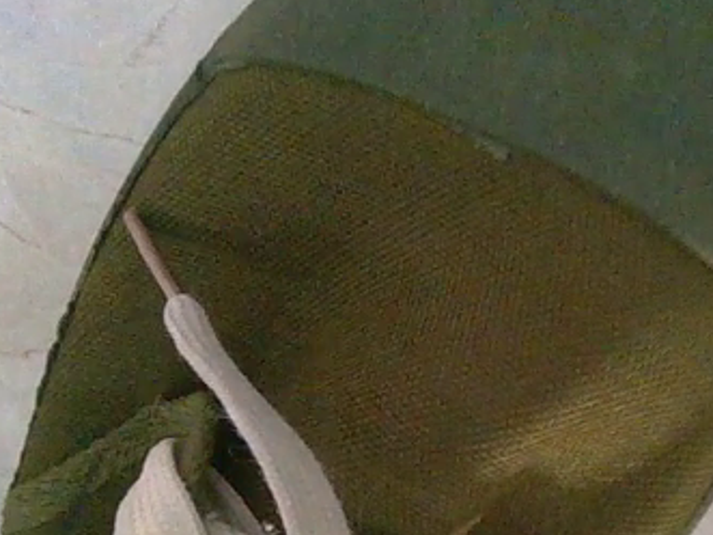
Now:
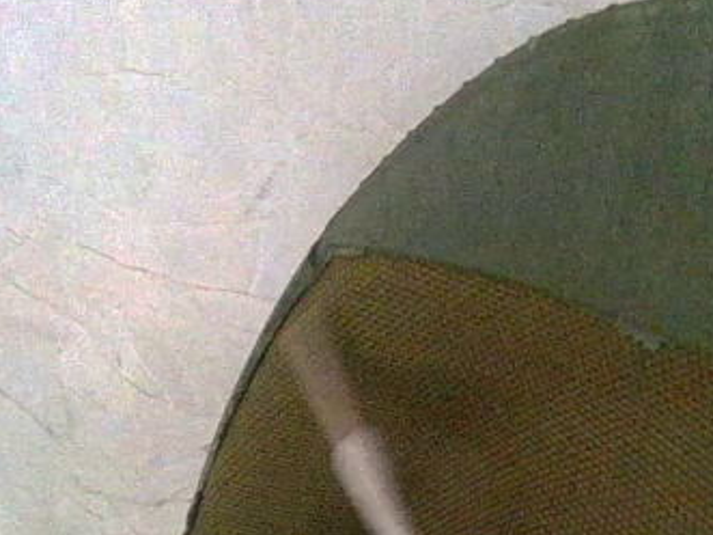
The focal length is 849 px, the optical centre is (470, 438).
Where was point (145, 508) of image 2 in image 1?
[10, 358]
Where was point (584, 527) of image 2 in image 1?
[434, 334]
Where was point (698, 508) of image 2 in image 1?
[535, 317]
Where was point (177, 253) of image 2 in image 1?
[60, 95]
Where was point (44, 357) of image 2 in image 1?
out of view
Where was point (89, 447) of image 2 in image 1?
out of view
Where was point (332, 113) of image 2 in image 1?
out of view
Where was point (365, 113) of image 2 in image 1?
out of view
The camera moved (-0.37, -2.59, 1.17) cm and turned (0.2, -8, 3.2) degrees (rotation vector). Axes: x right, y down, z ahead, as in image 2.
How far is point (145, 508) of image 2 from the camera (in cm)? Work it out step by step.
Same point in image 1: (10, 358)
Lens distortion: small
With the camera's turn undone = (10, 358) rotated by (-0.2, 8, -3.2) degrees = (150, 387)
Disparity in y = 387 - 508 = -121 px
Pixels from centre = 387 - 438 = -51 px
Depth = (focal length · move down - pixels from centre · move ahead) / disparity = (849 · (-2.59) - (-51) · 1.17) / (-121) = (-2198.91 - (-59.67)) / (-121) = -2139.24 / (-121) = 17.7 cm
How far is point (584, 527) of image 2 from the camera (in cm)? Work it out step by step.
Same point in image 1: (434, 334)
Lens distortion: small
With the camera's turn undone = (434, 334) rotated by (-0.2, 8, -3.2) degrees = (547, 336)
Disparity in y = 336 - 527 = -191 px
Pixels from centre = 336 - 438 = -102 px
Depth = (focal length · move down - pixels from centre · move ahead) / disparity = (849 · (-2.59) - (-102) · 1.17) / (-191) = (-2198.91 - (-119.34)) / (-191) = -2079.57 / (-191) = 10.9 cm
